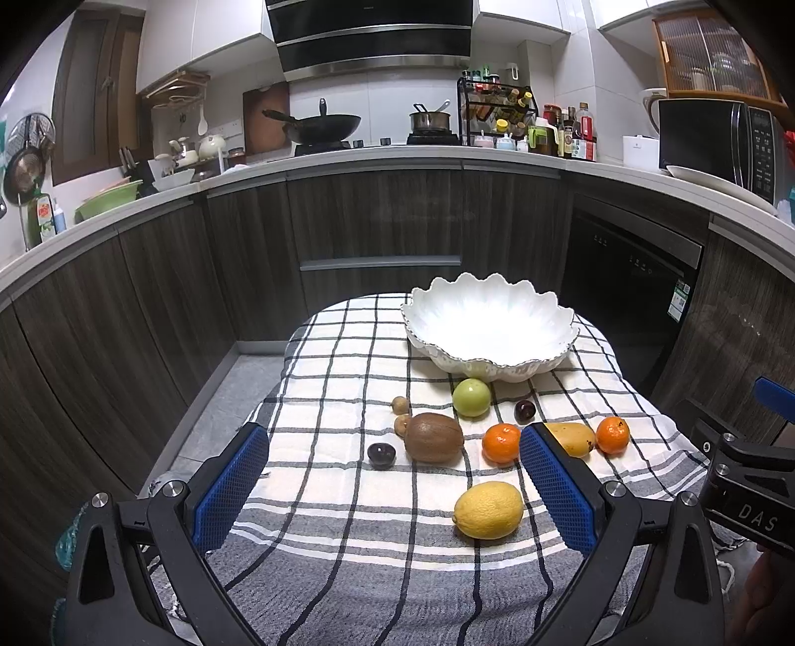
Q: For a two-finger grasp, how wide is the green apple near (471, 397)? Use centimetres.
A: about 4.8 cm
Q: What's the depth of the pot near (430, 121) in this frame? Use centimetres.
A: about 96.3 cm
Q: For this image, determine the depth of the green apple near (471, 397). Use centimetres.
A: about 35.3 cm
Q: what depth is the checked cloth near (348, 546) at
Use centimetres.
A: about 23.0 cm
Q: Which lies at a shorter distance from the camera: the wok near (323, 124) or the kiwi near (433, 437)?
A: the kiwi
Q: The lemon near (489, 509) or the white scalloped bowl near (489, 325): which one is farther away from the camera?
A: the white scalloped bowl
